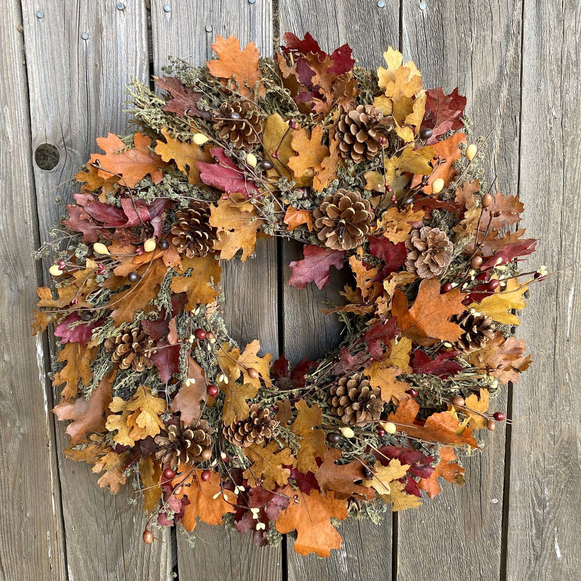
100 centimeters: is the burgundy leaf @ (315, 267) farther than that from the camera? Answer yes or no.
No

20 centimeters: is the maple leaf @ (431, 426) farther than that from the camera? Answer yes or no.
Yes

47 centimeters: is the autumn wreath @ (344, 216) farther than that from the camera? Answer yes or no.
Yes

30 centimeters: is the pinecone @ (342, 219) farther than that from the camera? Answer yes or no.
Yes

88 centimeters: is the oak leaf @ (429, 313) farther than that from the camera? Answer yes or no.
No

